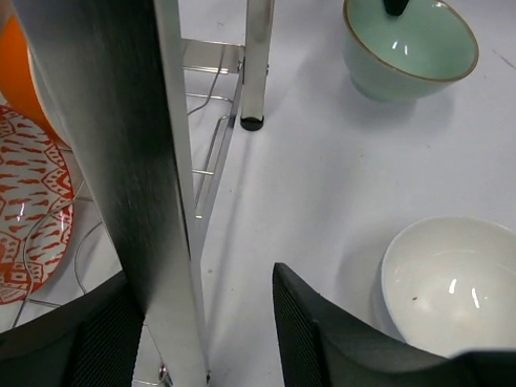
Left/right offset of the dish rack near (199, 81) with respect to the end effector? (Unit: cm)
About 2.6 cm left, I think.
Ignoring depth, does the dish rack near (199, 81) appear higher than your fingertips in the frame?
Yep.
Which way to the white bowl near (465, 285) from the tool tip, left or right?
I'm going with right.
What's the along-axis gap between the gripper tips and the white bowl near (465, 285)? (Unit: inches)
Roughly 3.0 in ahead of the tips.
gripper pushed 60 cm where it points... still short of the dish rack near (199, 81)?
nope
